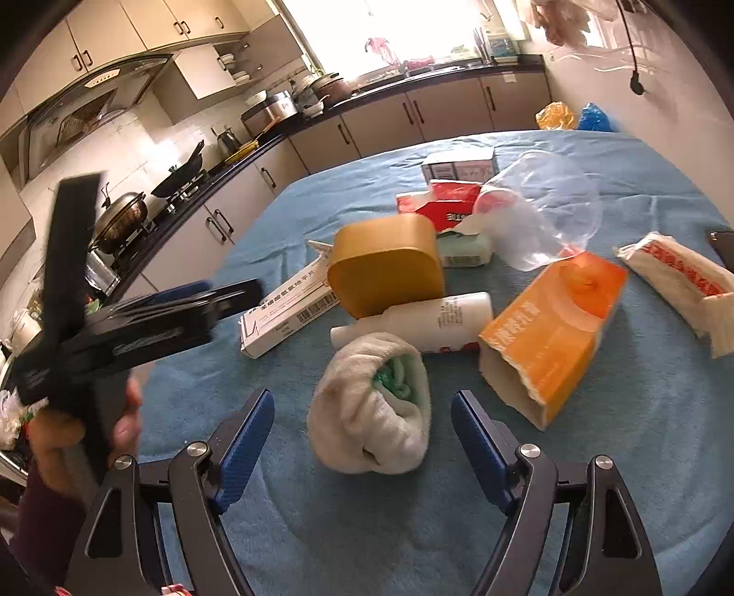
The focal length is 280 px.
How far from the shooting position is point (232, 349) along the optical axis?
23.8 cm

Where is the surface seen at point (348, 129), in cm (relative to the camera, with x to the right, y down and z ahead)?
(-6.6, -99.3, 124.8)

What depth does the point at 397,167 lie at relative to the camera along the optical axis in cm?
37.0

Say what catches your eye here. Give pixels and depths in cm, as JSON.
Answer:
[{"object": "rolled towel", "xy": [372, 404], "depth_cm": 9.4}]

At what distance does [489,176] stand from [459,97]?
1.185 meters

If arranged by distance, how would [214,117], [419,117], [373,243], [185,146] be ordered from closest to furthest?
1. [373,243]
2. [419,117]
3. [185,146]
4. [214,117]

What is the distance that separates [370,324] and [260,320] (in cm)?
10.7

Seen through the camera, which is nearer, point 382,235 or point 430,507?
point 430,507

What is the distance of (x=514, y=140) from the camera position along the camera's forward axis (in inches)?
12.18

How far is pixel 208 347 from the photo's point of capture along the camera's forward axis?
0.258 metres

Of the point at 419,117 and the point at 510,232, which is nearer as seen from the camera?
the point at 510,232

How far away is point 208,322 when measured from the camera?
0.395ft

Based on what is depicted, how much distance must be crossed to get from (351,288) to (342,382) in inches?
2.98

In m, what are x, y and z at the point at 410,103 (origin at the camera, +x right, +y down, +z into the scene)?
(0.235, -1.026, 1.056)

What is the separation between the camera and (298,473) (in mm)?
140

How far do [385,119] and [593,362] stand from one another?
145.7cm

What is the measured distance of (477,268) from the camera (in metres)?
0.186

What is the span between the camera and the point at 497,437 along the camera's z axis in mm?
76
